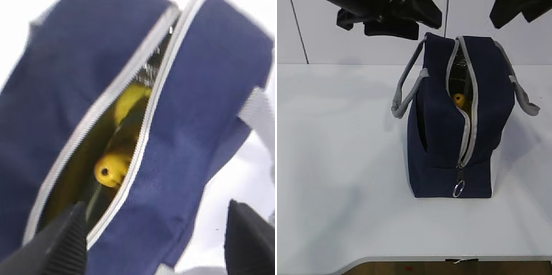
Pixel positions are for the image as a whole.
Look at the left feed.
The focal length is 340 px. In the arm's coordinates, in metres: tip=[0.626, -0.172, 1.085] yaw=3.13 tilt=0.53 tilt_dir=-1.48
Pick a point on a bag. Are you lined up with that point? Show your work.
Bag: at (191, 126)
Spot straight below the gripper: (159, 213)
Error right in the image: about 0.017 m
Error up in the image: about 0.046 m
Image right, in the arm's axes = (cos(yaw), sin(yaw)) = (cos(3.13), sin(3.13)) = (-1.000, 0.012)
Image up, in the arm's axes = (-sin(yaw), cos(yaw)) = (-0.012, -1.000)
Move = error right * image right + error up * image up = 0.017 * (-1.000, 0.012) + 0.046 * (-0.012, -1.000) = (-0.018, -0.046) m
Goal = tip + move = (0.626, -0.172) + (-0.018, -0.046) = (0.608, -0.218) m
Distance to move = sqrt((-0.018)^2 + (-0.046)^2) = 0.049 m
Lined up (within 0.02 m)? 0.049 >= 0.02, so no
